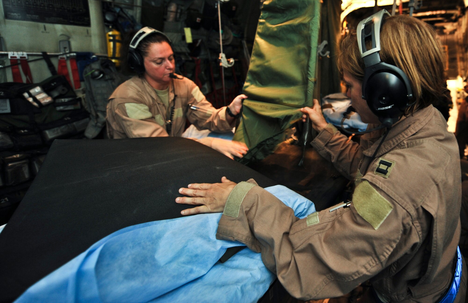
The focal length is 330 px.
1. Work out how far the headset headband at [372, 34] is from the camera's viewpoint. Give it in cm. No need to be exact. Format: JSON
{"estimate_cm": 65}
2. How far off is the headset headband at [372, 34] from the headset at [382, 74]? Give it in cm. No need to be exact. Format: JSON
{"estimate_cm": 8}
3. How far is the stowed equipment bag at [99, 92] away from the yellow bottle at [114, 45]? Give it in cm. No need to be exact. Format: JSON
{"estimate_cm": 31}
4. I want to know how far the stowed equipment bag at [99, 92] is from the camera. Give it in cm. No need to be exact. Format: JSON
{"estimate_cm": 203}
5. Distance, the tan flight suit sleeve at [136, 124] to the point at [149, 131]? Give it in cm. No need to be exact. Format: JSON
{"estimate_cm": 6}
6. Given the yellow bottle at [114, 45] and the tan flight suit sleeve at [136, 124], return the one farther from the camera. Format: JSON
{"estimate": "yellow bottle"}
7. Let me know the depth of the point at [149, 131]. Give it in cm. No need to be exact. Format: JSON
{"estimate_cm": 126}
